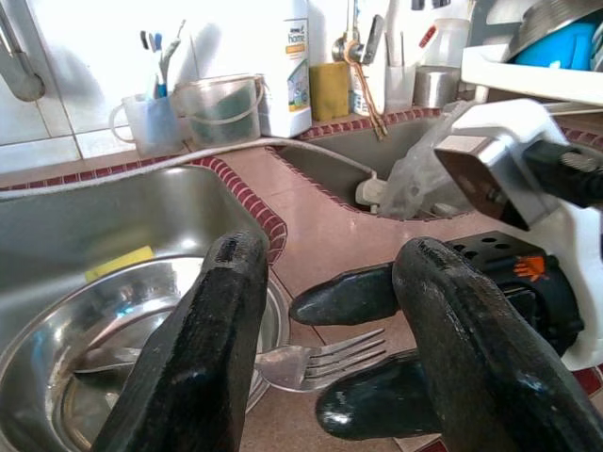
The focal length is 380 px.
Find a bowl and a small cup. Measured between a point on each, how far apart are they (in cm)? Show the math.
Bowl: at (51, 411), depth ≈ 20.8 cm
Small cup: at (152, 118), depth ≈ 51.8 cm
Offset in the image plane ≈ 25.9 cm
Depth offset = 51.8 − 20.8 = 31.0 cm
Distance = √(offset in the image plane² + depth offset²) = √(25.9² + 31.0²) = 40.4 cm
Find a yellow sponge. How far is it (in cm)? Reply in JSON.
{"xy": [138, 253], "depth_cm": 53.7}
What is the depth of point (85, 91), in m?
0.523
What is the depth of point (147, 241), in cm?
55.3
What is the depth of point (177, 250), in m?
0.563
